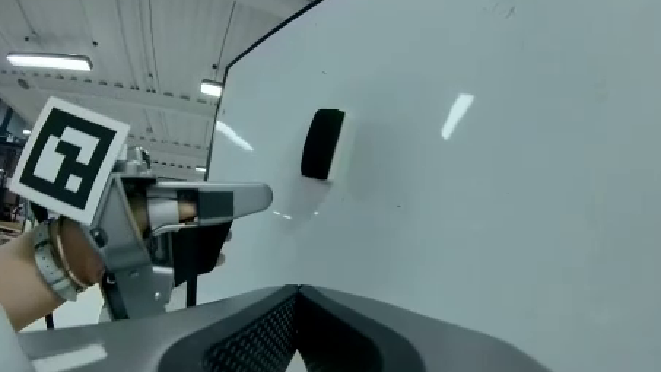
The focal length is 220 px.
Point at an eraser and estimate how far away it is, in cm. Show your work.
Pixel: (321, 145)
Endpoints: (319, 180), (337, 109)
Size in pixels = √((337 − 319)² + (180 − 109)²) = 73 px
Physical size ≈ 11.0 cm
Depth = focal length × physical size / size in pixels = 220 × 11.0 / 73 = 33.2 cm
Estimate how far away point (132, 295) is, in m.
0.12
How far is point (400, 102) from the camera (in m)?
0.28
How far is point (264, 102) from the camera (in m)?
0.49
